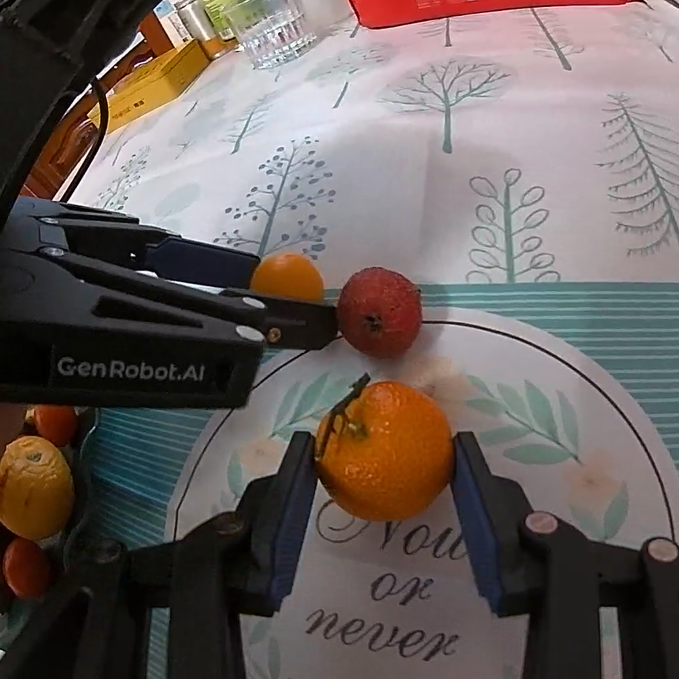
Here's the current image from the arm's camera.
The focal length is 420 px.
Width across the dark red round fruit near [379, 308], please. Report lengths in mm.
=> 31
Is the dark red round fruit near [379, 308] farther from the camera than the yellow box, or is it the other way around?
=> yellow box
